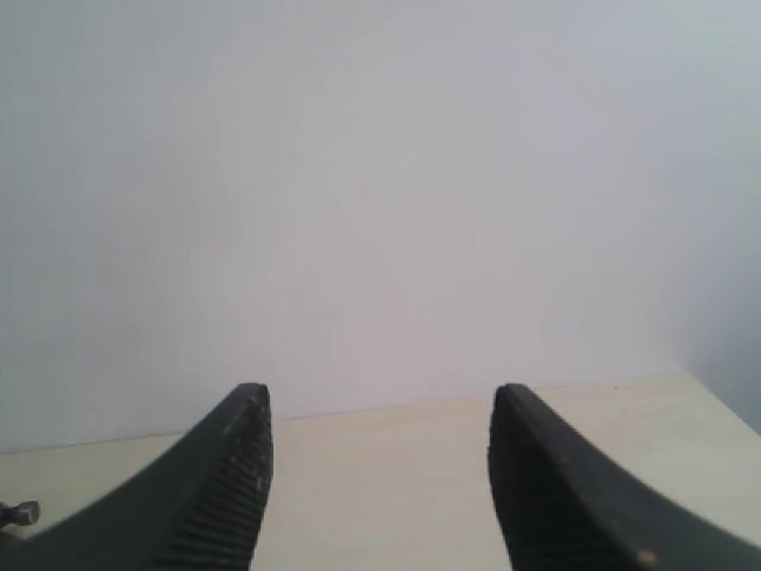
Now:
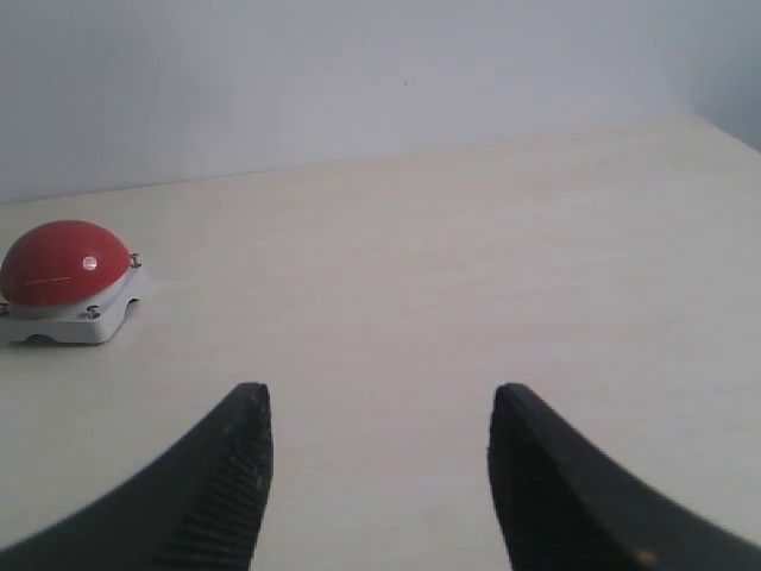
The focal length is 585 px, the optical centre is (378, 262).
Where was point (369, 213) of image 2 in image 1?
[409, 472]
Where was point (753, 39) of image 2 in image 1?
[742, 314]
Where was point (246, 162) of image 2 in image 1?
[302, 405]
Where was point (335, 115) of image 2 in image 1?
[380, 369]
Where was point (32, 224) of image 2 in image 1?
[118, 466]
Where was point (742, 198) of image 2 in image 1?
[741, 478]
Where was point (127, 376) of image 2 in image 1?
out of view
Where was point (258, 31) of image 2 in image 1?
[321, 309]
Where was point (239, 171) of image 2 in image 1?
[295, 413]
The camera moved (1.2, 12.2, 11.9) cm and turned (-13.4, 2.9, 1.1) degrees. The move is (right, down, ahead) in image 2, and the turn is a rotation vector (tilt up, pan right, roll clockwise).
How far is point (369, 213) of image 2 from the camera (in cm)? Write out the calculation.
Match in image 1: (409, 472)
Lens distortion: small
Without the rotation = (409, 472) rotated by (13.4, -2.9, -1.1) degrees = (381, 327)
Disparity in y = 327 - 213 = 114 px
Pixels from centre = 327 - 262 = 65 px
Depth = (focal length × move down - pixels from centre × move ahead) / disparity = (585 × 12.2 - 65 × 11.9) / 114 = (7137 - 773.5) / 114 = 6363.5 / 114 = 55.8 cm
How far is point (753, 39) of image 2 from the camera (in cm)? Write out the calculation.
Match in image 1: (742, 314)
Lens distortion: small
Without the rotation = (742, 314) rotated by (13.4, -2.9, -1.1) degrees = (704, 170)
Disparity in y = 170 - 39 = 131 px
Pixels from centre = 170 - 262 = -92 px
Depth = (focal length × move down - pixels from centre × move ahead) / disparity = (585 × 12.2 - (-92) × 11.9) / 131 = (7137 - (-1094.8)) / 131 = 8231.8 / 131 = 62.8 cm
